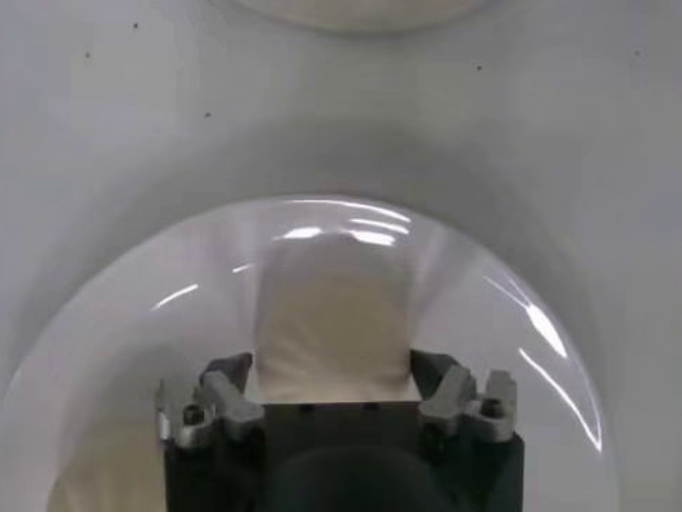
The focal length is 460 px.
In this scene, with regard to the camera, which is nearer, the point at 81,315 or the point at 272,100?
the point at 81,315

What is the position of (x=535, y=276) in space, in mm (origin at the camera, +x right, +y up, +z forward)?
(111, -12, 266)

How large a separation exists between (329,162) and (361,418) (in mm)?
146

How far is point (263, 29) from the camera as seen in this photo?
253 mm

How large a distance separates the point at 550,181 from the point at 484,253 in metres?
0.07

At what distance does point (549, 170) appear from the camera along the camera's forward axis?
10.64 inches

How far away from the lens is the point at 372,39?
261 millimetres

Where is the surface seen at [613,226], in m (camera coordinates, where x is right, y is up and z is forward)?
(0.158, 0.017, 0.274)

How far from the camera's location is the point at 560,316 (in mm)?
267

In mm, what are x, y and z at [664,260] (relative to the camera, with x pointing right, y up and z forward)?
(190, -3, 277)

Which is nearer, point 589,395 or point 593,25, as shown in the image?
point 589,395

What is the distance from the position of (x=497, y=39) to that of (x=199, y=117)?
176 millimetres

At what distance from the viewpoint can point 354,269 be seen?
23.5 centimetres

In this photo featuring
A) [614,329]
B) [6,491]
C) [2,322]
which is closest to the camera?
[6,491]

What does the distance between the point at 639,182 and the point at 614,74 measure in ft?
0.21

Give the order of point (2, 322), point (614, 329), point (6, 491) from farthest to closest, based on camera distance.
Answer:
point (614, 329) → point (2, 322) → point (6, 491)

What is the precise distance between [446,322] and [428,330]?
0.035 ft

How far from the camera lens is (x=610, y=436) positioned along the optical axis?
0.27 m

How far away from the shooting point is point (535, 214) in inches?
10.56

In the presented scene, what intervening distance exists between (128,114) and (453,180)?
18.3cm

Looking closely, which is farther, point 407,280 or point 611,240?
point 611,240

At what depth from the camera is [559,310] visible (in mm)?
267

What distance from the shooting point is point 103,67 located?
9.54 inches
